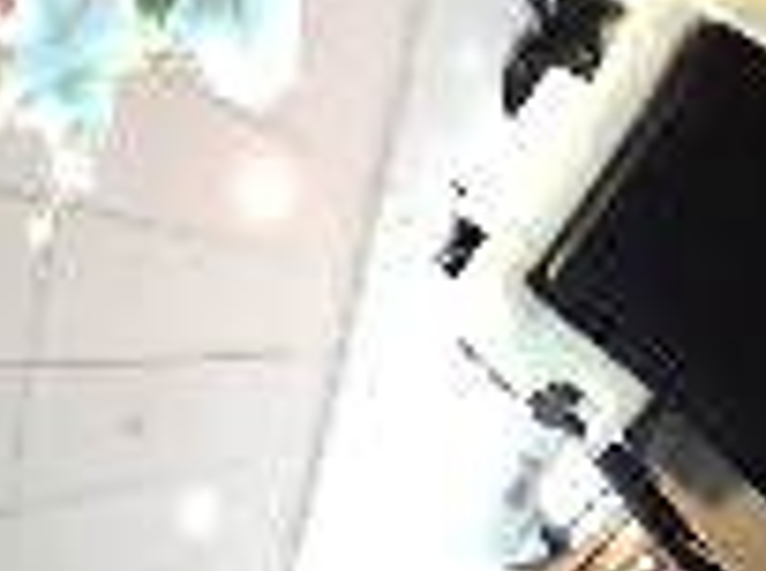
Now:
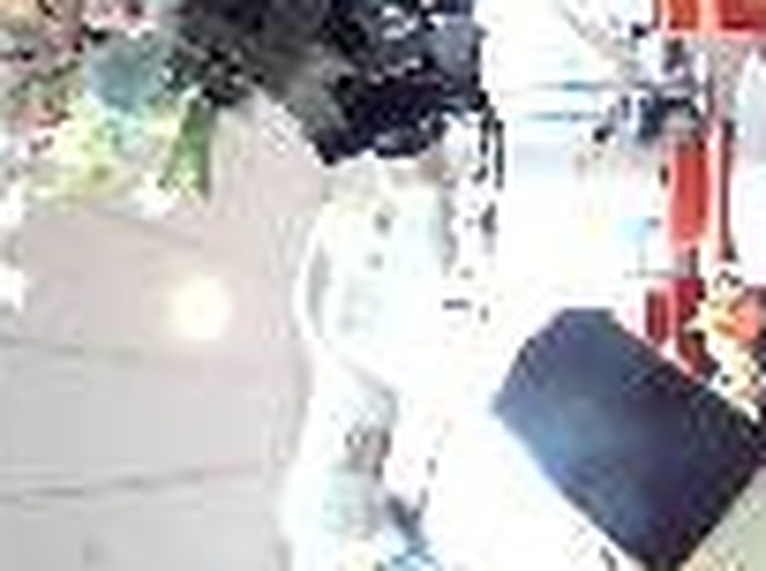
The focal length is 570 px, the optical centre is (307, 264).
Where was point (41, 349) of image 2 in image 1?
[85, 216]
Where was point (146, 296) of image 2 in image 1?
[193, 167]
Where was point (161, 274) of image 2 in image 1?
[214, 148]
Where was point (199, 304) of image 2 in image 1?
[256, 181]
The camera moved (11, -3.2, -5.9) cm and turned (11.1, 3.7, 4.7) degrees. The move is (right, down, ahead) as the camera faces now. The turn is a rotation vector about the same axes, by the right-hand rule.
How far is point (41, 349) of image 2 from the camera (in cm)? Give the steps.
Same point in image 1: (85, 216)
Lens distortion: too large to triangulate
Depth by eye ≈ 214.2 cm
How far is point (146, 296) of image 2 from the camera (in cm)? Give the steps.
Same point in image 1: (193, 167)
Lens distortion: small
Without the rotation = (193, 167) rotated by (-11.1, -3.7, -4.7) degrees = (153, 289)
Shift in x = 153 − 146 = 7 px, too small to triangulate
Depth by eye ≈ 269.4 cm
